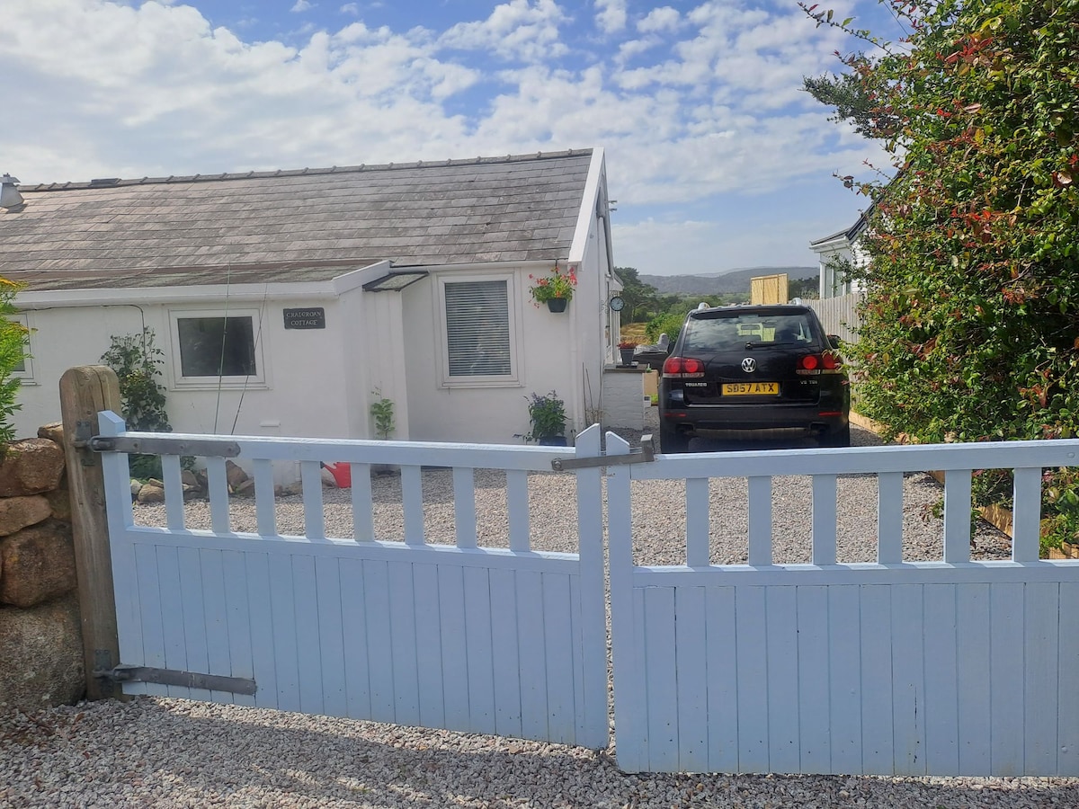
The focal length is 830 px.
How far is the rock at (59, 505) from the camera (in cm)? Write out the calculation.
Edge pixels: (61, 488), (61, 521)
Physical size ≈ 14.6 cm
Apparent size = 521 − 488 = 33 px
Distance = focal length × physical size / apparent size = 830 × 14.6 / 33 = 367.2 cm
